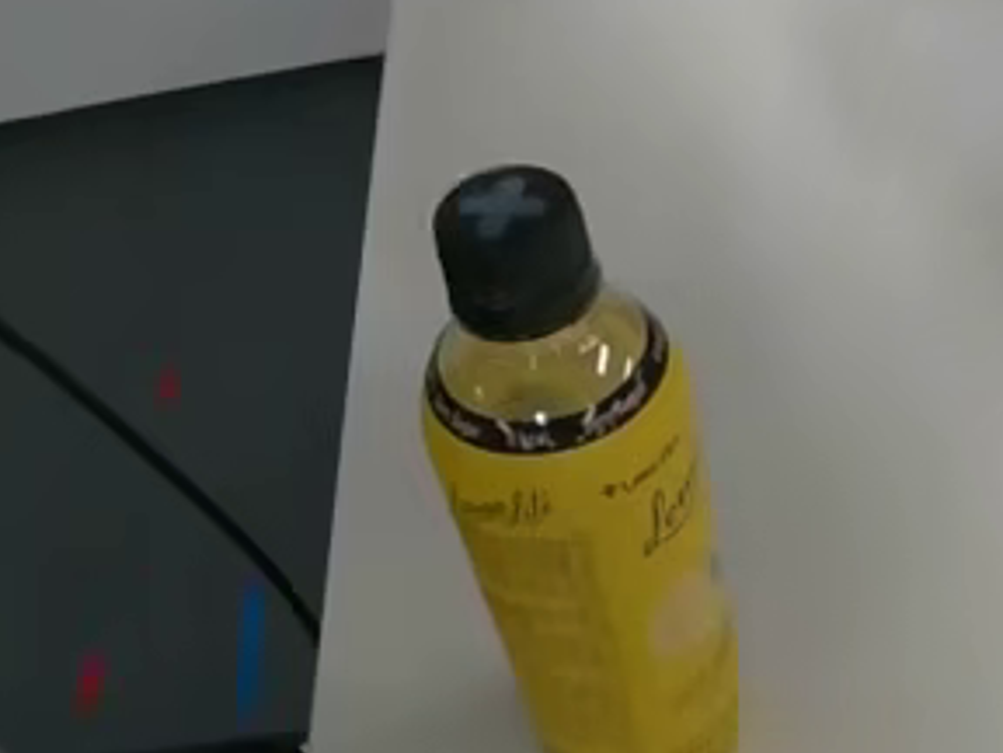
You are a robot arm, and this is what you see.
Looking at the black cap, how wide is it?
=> 3.0 centimetres or so.
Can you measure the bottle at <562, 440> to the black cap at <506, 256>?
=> Roughly 4.2 centimetres in a straight line.
